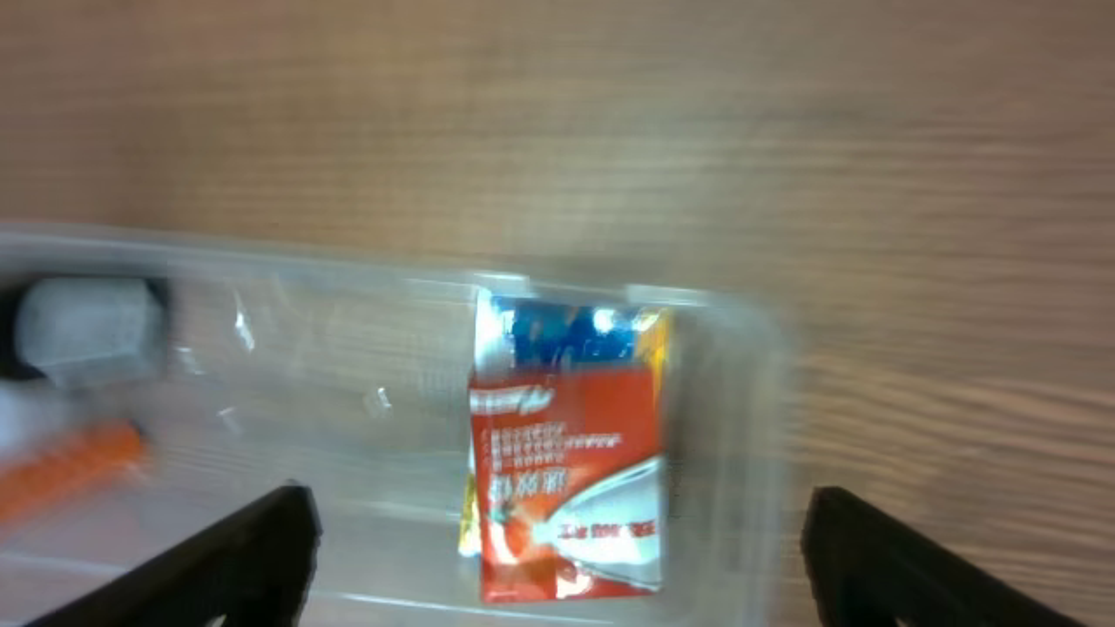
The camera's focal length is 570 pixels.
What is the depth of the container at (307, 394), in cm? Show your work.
True span ≈ 32.3 cm
Edge pixels: (144, 425), (785, 429)
Span in pixels = √((785 − 144)² + (429 − 425)²) = 641 px
Depth = focal length × true span ÷ span in pixels = 570 × 32.3 ÷ 641 = 28.7 cm
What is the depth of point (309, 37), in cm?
27.7
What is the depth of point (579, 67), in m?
0.271
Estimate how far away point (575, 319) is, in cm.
23.9
